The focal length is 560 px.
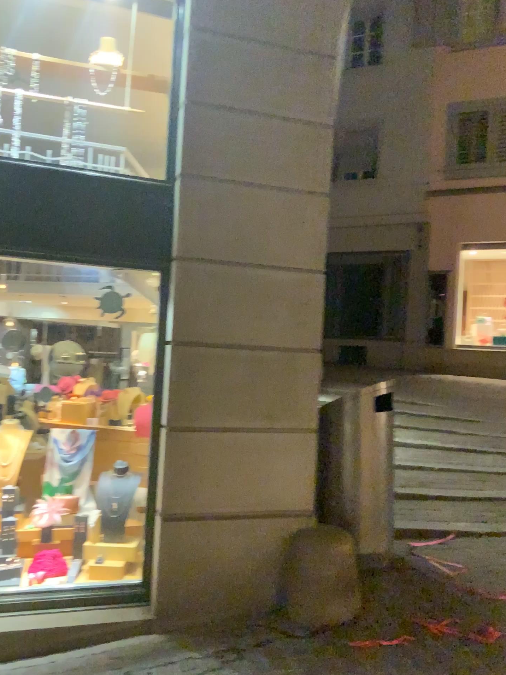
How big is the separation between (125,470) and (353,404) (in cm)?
148

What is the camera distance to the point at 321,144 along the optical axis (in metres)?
3.38

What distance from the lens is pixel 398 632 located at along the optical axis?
9.55 ft

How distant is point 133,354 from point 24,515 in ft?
4.25

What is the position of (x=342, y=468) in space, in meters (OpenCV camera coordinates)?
(0.57, 0.82, 3.57)

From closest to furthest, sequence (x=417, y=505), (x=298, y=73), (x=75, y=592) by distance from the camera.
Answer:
(x=75, y=592)
(x=298, y=73)
(x=417, y=505)

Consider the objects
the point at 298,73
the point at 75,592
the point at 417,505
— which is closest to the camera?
the point at 75,592

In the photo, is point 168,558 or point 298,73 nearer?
point 168,558

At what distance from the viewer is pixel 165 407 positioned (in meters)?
3.11

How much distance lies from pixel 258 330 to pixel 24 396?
1.33 metres

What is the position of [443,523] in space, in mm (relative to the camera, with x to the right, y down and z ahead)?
(1423, 1391, 4230)

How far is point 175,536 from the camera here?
10.2 ft

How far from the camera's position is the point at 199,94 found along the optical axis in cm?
316

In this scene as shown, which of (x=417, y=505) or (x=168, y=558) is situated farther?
(x=417, y=505)

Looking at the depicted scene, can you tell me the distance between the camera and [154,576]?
10.1 feet

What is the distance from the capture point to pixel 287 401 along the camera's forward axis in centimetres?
331

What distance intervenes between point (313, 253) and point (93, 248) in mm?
1265

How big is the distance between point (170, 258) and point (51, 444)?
164 centimetres

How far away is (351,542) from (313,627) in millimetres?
695

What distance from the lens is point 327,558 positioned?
315 cm

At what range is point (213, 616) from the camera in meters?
3.12

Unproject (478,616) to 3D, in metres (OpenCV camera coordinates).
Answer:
(1.20, 1.49, 3.03)
